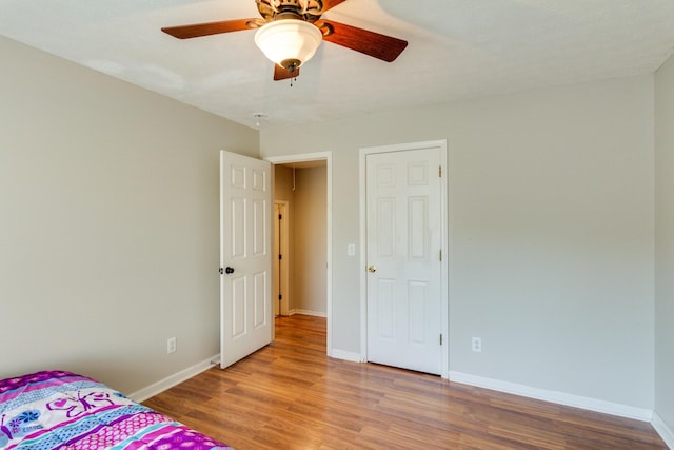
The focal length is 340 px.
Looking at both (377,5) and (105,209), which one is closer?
(377,5)

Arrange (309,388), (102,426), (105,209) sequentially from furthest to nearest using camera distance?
(309,388) > (105,209) > (102,426)

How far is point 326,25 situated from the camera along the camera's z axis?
55.8 inches

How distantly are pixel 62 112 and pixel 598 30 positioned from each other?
319cm

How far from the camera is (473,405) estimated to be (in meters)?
2.55

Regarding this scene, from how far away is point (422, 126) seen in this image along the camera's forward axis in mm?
3039

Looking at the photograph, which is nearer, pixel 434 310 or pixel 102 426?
pixel 102 426

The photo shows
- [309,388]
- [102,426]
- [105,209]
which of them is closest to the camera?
[102,426]

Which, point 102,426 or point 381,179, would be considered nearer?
point 102,426

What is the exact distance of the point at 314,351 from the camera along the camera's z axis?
364 cm

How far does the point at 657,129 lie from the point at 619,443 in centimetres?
205

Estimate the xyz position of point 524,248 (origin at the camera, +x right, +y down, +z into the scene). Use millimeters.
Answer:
(1485, 183, 2672)

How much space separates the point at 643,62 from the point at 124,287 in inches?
153

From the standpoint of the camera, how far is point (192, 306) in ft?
10.0

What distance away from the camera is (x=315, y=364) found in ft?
10.8

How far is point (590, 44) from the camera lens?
1.97m

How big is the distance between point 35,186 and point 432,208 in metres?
2.84

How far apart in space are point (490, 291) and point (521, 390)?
0.80 meters

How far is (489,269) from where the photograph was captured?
110 inches

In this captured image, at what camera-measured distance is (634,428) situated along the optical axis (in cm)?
226

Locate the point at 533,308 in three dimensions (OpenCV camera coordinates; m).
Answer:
(1.54, 0.65, 2.65)

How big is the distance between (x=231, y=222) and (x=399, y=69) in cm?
199

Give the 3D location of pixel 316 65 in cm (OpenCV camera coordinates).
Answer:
(-14, -106, 225)
